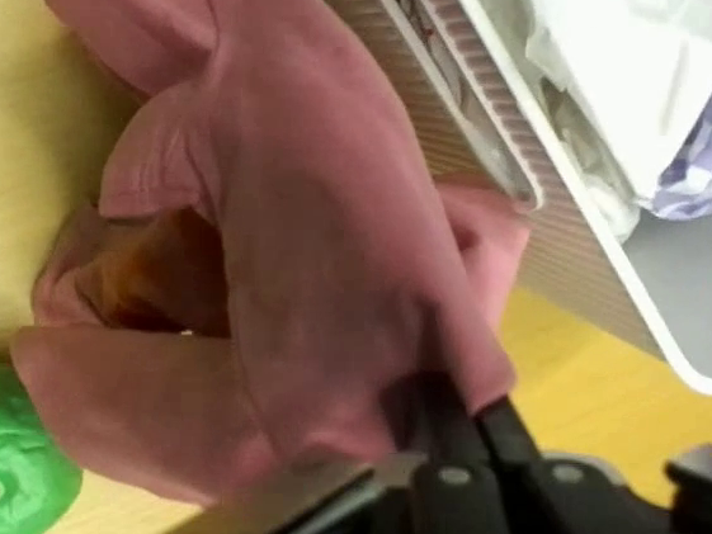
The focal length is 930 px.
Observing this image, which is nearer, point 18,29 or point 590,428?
point 18,29

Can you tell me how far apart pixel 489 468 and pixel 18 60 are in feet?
1.066

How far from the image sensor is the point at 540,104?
0.306 m

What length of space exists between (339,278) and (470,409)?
3.5cm

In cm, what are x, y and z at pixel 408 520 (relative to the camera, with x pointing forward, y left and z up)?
(12.3, -0.7, -3.4)

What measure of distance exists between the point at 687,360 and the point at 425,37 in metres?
0.156

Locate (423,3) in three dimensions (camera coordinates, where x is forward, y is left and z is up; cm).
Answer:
(31.9, -2.2, 8.7)

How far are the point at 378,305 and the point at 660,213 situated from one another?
0.793 feet

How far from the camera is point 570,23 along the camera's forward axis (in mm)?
279

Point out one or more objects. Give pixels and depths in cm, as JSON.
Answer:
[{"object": "white bin", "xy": [594, 253], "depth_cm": 34.2}, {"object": "pink cloth", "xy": [315, 188], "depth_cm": 17.6}]

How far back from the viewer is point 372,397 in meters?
0.168

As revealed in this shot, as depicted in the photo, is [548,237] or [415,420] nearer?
[415,420]

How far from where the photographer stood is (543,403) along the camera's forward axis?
512 millimetres

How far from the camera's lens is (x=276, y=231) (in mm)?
179

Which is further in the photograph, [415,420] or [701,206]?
[701,206]

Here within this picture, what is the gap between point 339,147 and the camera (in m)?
0.176

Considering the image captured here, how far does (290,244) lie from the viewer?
17.8 centimetres

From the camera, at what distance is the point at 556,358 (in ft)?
1.672
